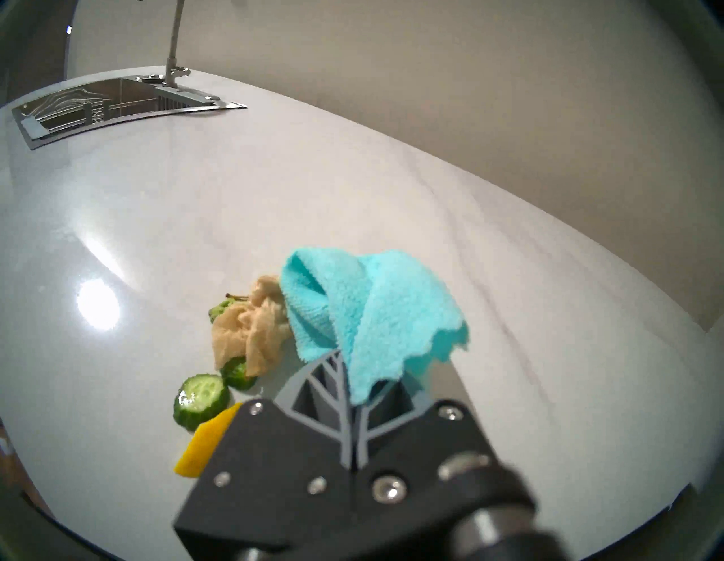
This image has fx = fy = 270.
<question>Where is the turquoise cloth seen at (325, 281) relative to the cucumber slice seen at (202, 398) in the image, left or right?</question>
<answer>right</answer>
<question>Is the width of the cucumber slice seen at (202, 398) larger than 1.3 cm? Answer yes or no.</question>
<answer>yes</answer>
<question>Toward the turquoise cloth seen at (325, 281) in the image: is the cucumber slice seen at (202, 398) moved up or down?</question>
<answer>up</answer>
